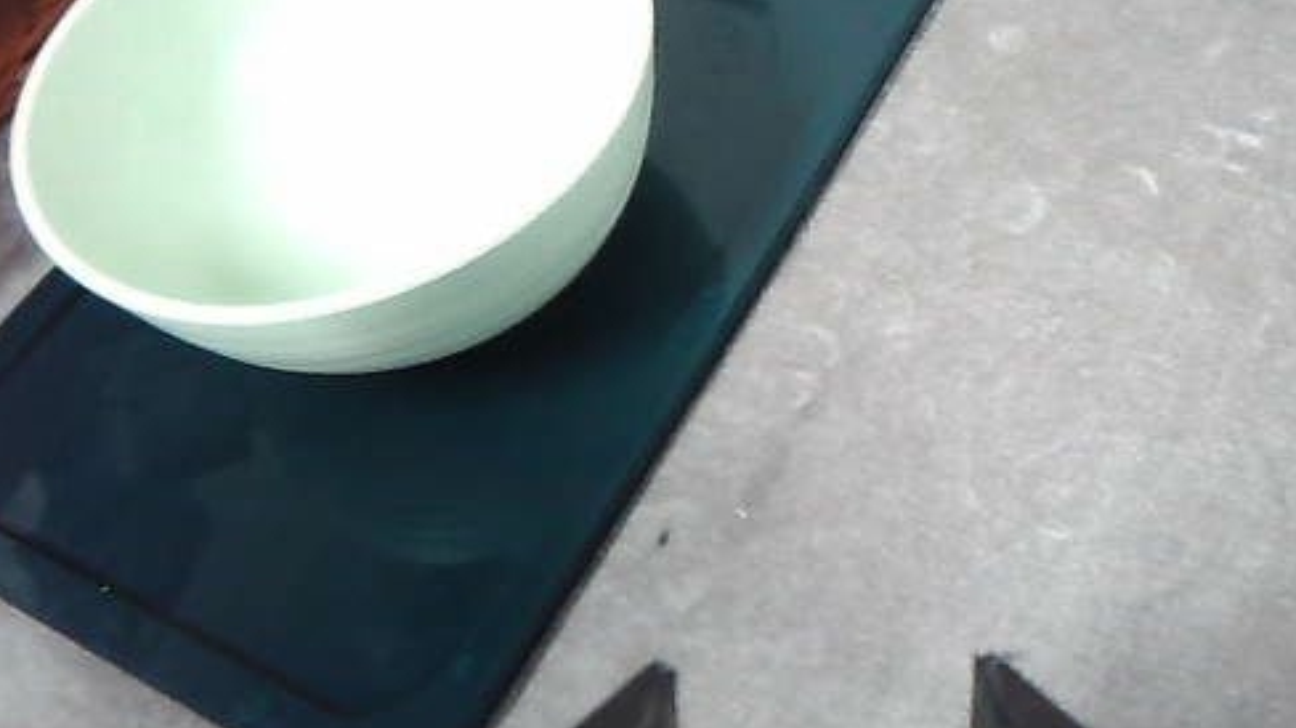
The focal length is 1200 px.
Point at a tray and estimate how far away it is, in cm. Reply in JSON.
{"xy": [333, 561], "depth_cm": 25.6}
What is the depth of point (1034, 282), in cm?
27.9
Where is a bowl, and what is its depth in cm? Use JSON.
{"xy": [333, 128], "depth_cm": 29.5}
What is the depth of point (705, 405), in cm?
27.1
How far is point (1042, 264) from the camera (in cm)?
28.1
